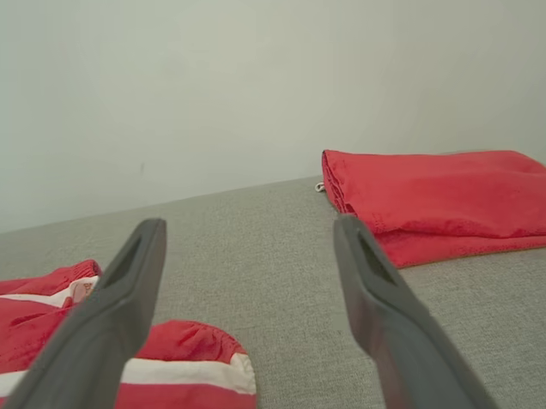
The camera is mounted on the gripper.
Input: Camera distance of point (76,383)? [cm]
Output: 6 centimetres
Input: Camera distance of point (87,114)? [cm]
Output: 60 centimetres
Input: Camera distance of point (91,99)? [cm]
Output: 60 centimetres
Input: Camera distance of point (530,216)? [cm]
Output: 32 centimetres
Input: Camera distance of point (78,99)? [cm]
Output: 59 centimetres
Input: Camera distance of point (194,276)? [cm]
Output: 33 centimetres
